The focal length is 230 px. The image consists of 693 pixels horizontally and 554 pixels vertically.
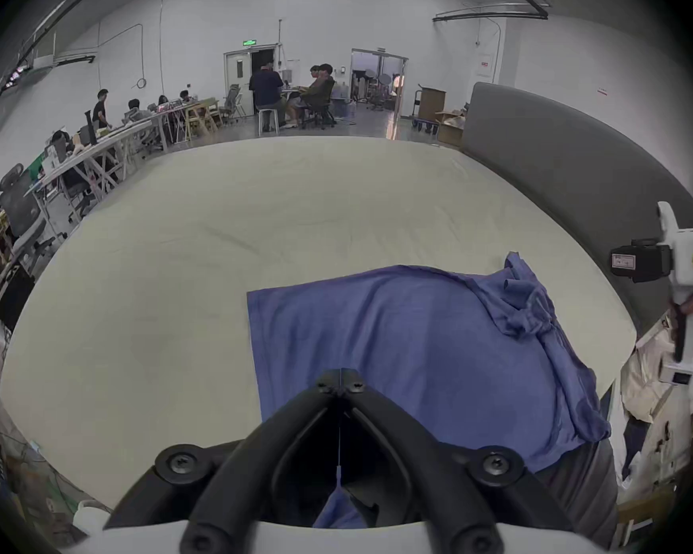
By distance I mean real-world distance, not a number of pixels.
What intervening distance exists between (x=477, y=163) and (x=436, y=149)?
258 millimetres

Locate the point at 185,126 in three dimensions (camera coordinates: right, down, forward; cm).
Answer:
(-314.3, -295.8, 301.4)

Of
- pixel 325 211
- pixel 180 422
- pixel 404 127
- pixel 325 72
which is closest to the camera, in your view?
pixel 180 422

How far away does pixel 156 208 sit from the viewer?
0.495 metres

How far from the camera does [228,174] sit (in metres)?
0.659

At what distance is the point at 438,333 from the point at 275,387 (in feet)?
0.759

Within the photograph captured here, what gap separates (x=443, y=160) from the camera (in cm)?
97.9

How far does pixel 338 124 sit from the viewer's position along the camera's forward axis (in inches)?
157.41

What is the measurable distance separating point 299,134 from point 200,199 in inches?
135.78

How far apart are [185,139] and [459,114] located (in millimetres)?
5658

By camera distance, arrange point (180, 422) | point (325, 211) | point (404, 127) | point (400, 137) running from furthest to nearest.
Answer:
point (404, 127) > point (400, 137) > point (325, 211) > point (180, 422)

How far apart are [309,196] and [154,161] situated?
1.110 metres

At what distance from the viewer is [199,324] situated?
282 mm

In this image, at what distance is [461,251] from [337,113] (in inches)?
227.72

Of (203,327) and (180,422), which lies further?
(203,327)

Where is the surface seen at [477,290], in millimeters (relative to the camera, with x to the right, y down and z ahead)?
(236, 26, 366)

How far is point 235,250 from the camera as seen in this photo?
393mm

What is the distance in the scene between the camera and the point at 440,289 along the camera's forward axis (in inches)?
14.39

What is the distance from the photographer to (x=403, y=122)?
522.3cm

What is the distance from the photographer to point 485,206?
0.645 metres

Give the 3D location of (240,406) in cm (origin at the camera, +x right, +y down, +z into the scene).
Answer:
(-12.1, 15.3, 21.8)

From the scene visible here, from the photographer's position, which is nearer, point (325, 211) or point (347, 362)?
point (347, 362)
